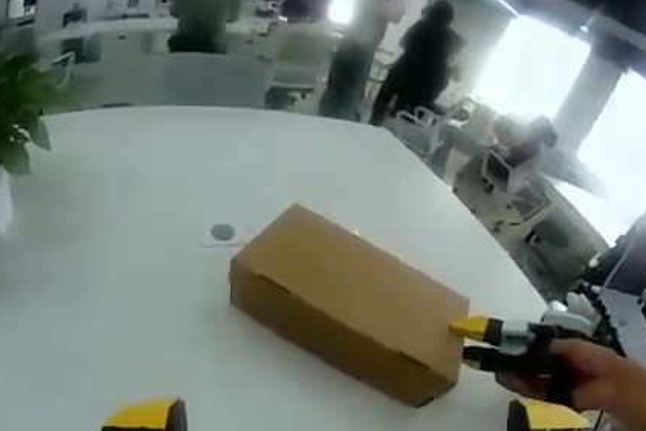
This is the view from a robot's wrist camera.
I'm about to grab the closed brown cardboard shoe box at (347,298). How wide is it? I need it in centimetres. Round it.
Edge to edge, the closed brown cardboard shoe box at (347,298) spans 17 centimeters.
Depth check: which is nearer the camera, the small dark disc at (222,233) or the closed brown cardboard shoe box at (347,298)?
Depth-wise, of the small dark disc at (222,233) and the closed brown cardboard shoe box at (347,298), the nearer is the closed brown cardboard shoe box.
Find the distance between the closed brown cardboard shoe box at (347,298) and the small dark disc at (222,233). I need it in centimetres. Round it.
The straight-line distance between the closed brown cardboard shoe box at (347,298) and the small dark disc at (222,233) is 26 centimeters.
